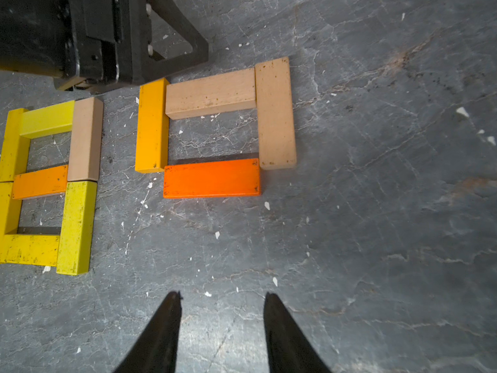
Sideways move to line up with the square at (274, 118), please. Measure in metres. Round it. Roughly 0.04m to the right.
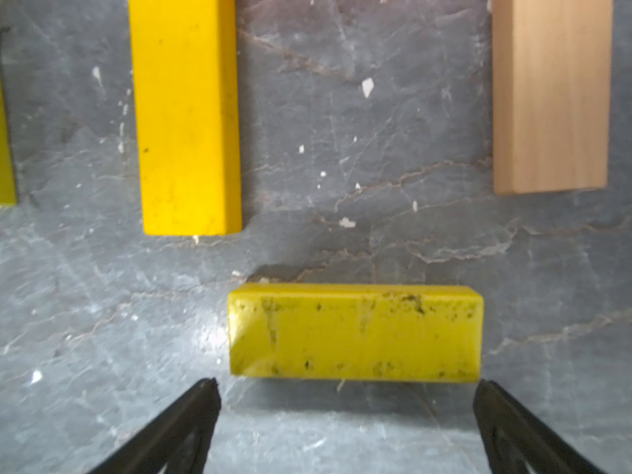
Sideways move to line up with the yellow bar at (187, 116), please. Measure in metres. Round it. Roughly 0.06m to the left.
